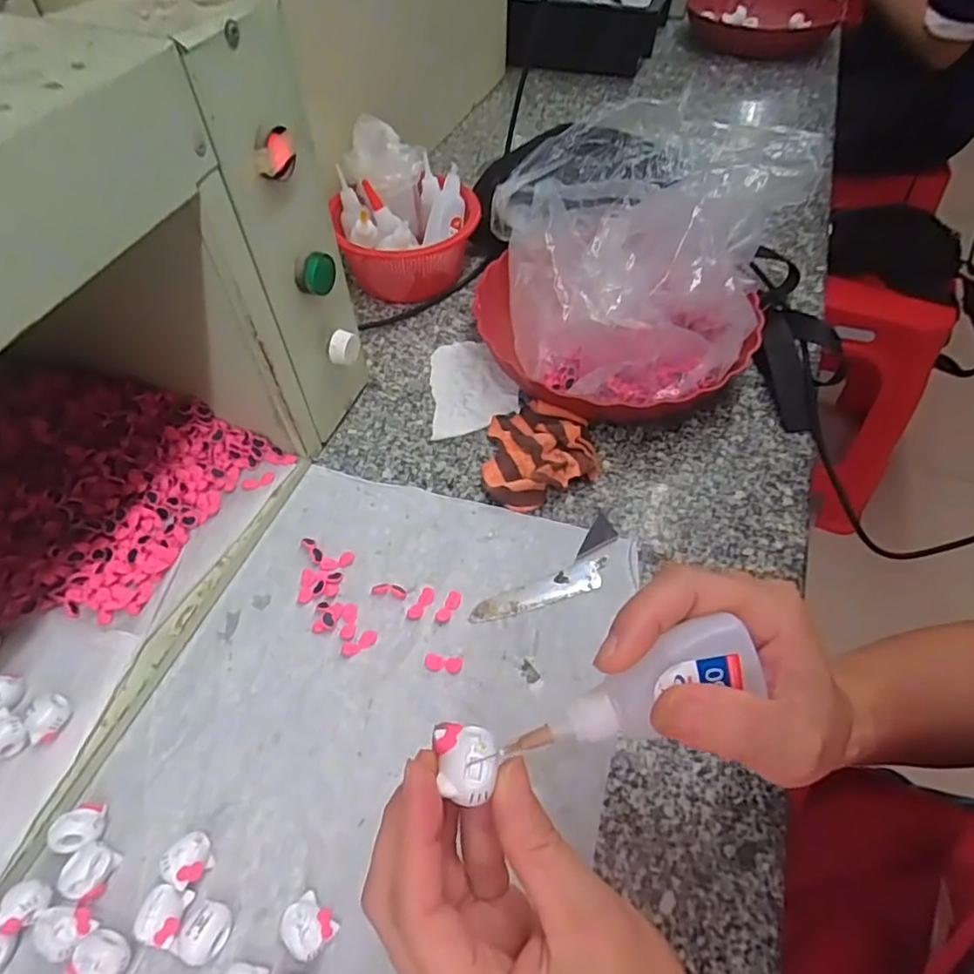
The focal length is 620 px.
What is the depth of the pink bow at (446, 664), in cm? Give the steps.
Edges: (424, 661), (463, 666)
Real size ≈ 2.5 cm
Size in pixels = sqrt((463 - 424)^2 + (666 - 661)^2) = 39 px
Depth = focal length * real size / size in pixels = 620 * 2.5 / 39 = 39.7 cm
